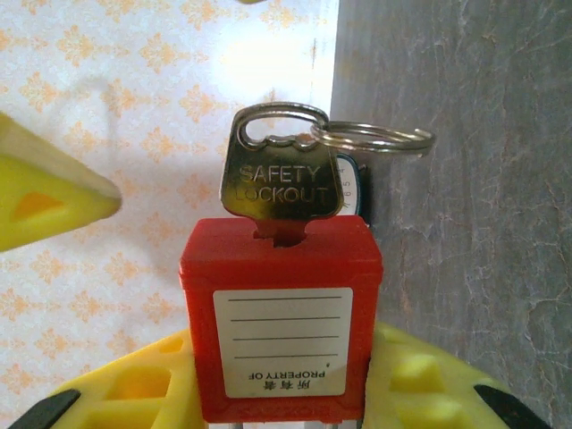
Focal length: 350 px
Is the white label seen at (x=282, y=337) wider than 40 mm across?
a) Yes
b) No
b
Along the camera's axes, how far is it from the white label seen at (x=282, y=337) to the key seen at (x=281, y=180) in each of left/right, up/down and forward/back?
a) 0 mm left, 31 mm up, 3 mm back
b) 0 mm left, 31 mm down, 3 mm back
a
